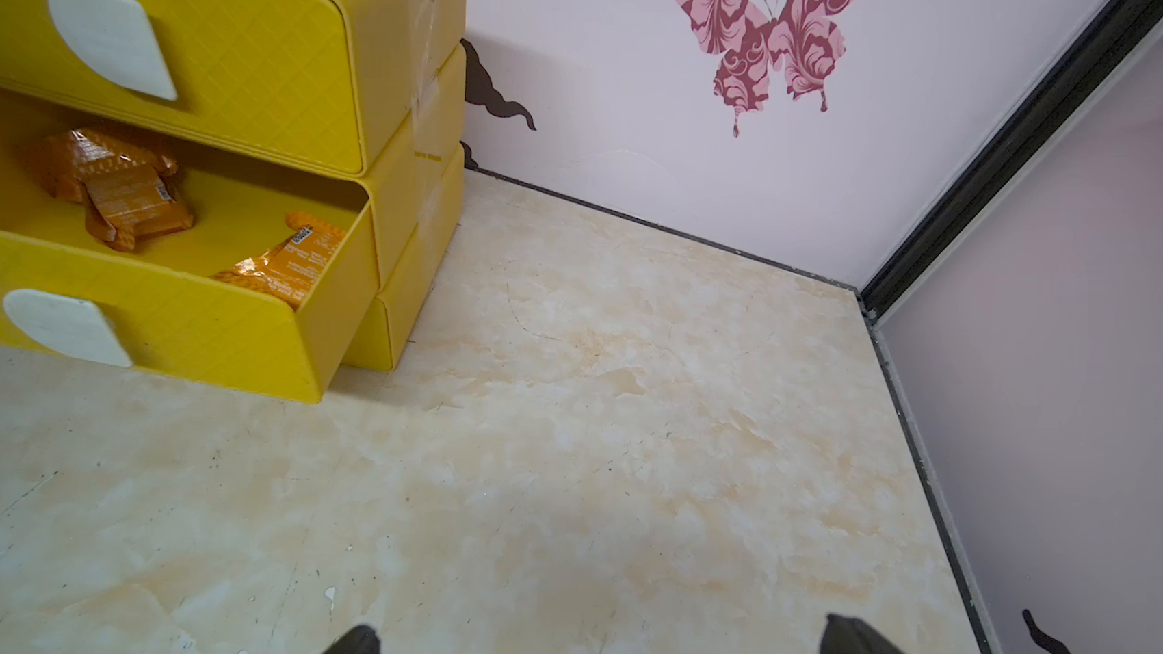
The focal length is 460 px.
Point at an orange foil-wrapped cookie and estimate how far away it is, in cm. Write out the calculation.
Position in the image: (108, 168)
Edges: (86, 128), (134, 248)
Apparent size = sqrt((134 - 86)^2 + (248 - 128)^2) = 129 px
Physical size: about 7.0 cm
Depth = focal length * physical size / apparent size = 460 * 7.0 / 129 = 25.0 cm
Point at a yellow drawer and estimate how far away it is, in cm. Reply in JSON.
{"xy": [377, 347], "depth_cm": 32.7}
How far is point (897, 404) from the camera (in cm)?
56.4
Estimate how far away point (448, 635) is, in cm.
26.5
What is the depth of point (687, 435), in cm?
39.5
